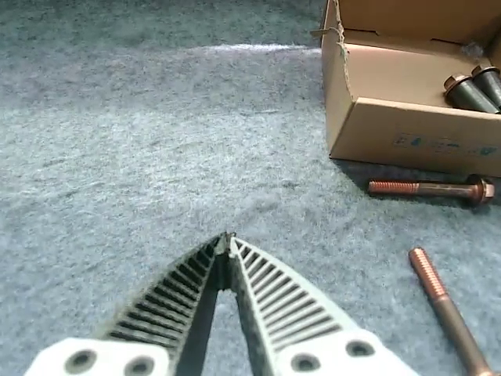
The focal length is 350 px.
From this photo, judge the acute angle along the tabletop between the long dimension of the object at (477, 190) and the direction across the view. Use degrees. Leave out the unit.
1
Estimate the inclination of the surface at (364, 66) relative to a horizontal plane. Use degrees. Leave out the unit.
1
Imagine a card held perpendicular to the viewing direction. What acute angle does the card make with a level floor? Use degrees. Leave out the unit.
33
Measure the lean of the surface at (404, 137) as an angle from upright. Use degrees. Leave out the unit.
2
